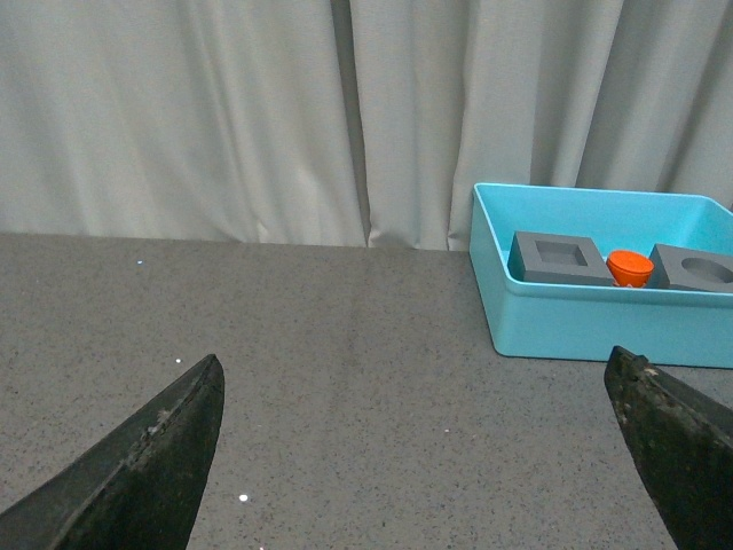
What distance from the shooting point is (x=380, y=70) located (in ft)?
1.700

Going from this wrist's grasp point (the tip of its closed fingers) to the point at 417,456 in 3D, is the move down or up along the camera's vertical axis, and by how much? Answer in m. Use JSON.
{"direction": "down", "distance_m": 0.131}

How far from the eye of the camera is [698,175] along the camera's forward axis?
0.633 metres

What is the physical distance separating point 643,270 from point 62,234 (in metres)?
0.796

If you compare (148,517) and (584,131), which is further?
(584,131)

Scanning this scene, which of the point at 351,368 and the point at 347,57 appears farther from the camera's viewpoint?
the point at 347,57

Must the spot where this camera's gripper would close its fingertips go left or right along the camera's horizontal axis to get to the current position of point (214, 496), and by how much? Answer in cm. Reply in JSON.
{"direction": "left", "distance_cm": 12.8}

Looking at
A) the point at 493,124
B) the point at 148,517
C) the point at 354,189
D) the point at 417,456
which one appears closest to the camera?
the point at 148,517

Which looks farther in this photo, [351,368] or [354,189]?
[354,189]

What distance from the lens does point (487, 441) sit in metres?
0.404

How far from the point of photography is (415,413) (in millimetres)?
429

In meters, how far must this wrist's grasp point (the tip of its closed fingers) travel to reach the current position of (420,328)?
0.436

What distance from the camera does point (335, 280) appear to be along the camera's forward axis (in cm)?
61.2

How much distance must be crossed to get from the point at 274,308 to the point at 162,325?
128 mm

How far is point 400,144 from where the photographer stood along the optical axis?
22.63 inches

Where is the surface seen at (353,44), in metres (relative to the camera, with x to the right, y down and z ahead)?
(-0.014, -0.278, 0.531)

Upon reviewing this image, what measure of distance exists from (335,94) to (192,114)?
0.187m

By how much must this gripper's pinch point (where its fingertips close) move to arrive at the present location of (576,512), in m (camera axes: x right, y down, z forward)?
(0.153, 0.160, 0.249)

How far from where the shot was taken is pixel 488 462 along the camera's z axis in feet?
1.271

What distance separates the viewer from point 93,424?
0.408 m

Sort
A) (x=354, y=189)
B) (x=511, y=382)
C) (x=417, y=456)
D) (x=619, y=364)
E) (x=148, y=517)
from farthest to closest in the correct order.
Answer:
(x=354, y=189) > (x=511, y=382) > (x=417, y=456) > (x=619, y=364) > (x=148, y=517)

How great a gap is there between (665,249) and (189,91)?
0.607 meters

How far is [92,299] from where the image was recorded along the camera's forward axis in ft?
1.837

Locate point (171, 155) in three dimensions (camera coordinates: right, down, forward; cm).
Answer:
(-25.8, -16.8, 60.2)

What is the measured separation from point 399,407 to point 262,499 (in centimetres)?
14.7

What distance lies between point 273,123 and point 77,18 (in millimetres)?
245

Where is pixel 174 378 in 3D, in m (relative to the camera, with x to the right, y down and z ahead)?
(-0.191, 0.097, 0.456)
